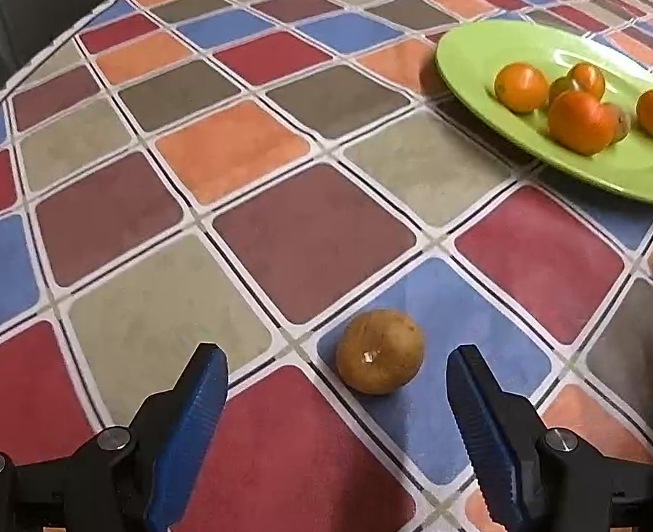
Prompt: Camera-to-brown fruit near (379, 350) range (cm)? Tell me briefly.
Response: The depth is 13.5 centimeters.

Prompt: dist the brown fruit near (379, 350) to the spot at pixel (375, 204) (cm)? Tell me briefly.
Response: 8.8 centimeters or so.

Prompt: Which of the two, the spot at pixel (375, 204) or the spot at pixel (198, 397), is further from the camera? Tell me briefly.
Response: The spot at pixel (375, 204) is deeper.

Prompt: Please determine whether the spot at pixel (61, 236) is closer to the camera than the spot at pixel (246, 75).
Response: yep

